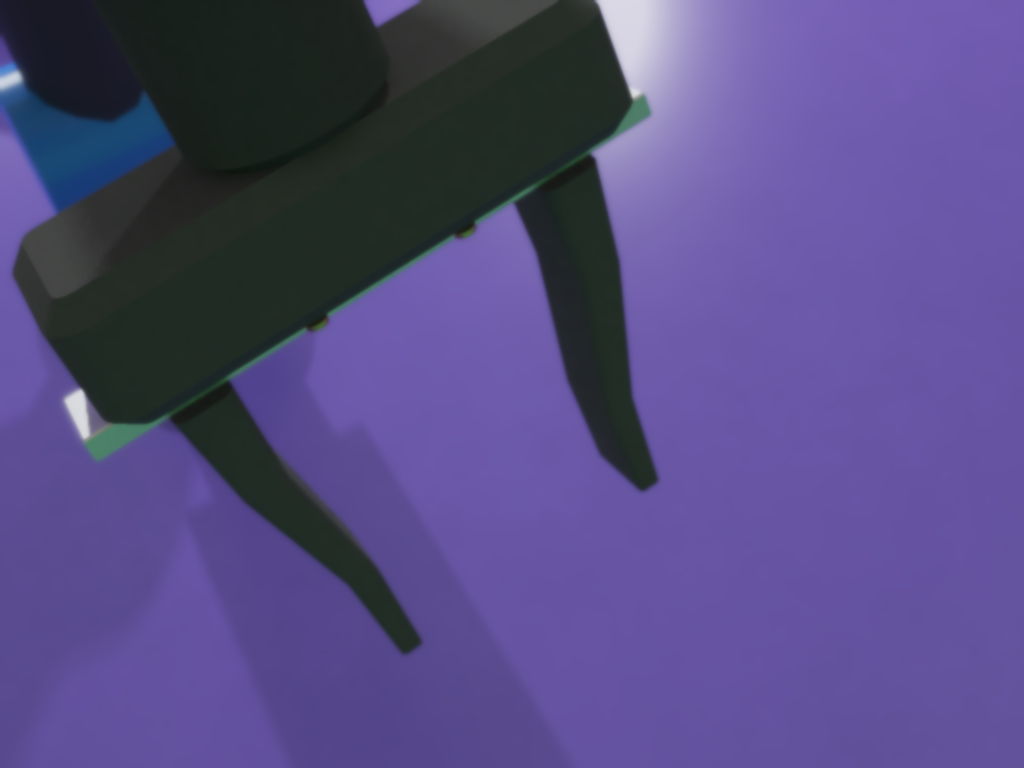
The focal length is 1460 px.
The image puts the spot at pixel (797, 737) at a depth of 68.4 cm.
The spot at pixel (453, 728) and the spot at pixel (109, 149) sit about 33.0 cm from each other.
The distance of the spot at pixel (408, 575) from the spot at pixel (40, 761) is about 19.7 cm.
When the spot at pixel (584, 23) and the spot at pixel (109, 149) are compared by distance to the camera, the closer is the spot at pixel (584, 23).
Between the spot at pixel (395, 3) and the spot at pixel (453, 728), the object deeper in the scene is the spot at pixel (395, 3).
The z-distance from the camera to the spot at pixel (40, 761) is 69.6 cm.
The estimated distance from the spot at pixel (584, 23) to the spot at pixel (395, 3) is 72.5 cm.
